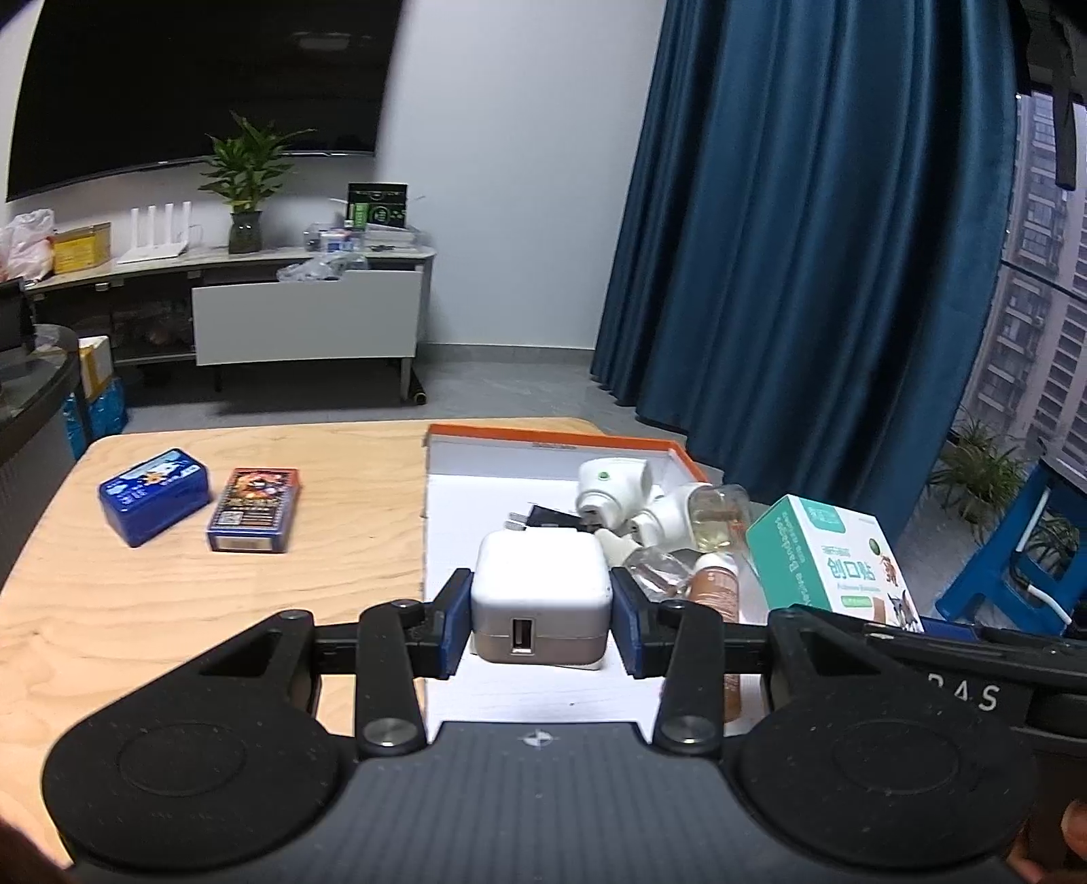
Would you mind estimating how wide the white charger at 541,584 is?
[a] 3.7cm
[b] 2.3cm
a

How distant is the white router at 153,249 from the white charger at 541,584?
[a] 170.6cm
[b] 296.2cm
a

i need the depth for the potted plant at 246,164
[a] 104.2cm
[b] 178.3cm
a

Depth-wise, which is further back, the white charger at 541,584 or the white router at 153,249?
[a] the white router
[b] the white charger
a

